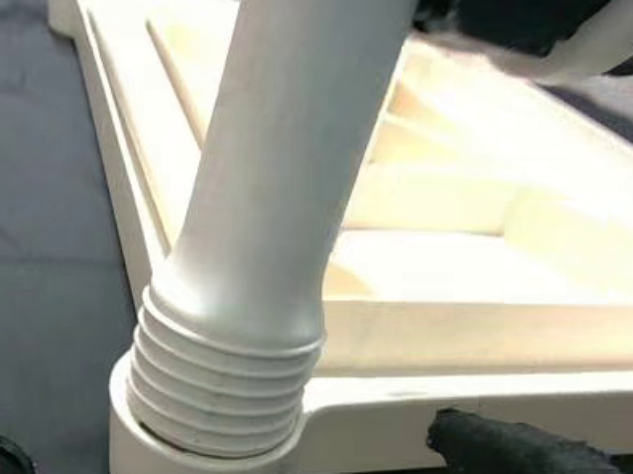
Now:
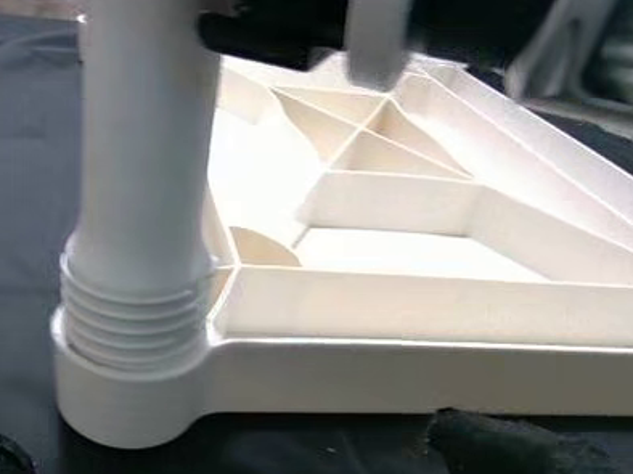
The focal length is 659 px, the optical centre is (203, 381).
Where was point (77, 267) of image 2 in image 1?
moved
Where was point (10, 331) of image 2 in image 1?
out of view
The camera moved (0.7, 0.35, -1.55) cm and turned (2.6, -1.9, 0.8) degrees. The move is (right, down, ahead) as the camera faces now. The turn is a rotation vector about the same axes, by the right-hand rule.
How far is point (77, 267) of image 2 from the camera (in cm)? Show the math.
In image 1: it moved, so can't triangulate
Estimated depth ≈ 19.9 cm
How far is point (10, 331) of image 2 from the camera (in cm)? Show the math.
In image 1: out of view, so can't triangulate
Estimated depth ≈ 28.0 cm
